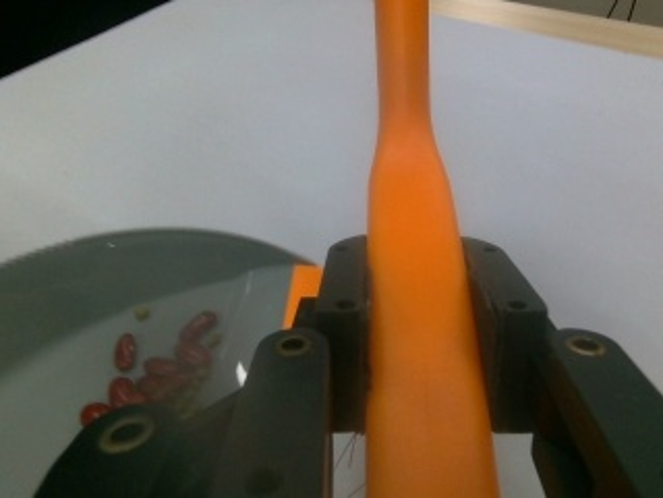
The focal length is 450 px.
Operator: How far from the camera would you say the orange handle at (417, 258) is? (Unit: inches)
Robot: 3.9 in.
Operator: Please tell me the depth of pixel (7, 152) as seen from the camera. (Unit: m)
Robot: 0.297 m.
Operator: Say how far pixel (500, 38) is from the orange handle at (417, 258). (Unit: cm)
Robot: 28.9 cm.
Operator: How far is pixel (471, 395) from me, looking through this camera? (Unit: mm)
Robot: 77 mm.
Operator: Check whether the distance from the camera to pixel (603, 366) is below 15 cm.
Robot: Yes.
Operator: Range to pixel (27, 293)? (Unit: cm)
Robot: 18.0 cm.
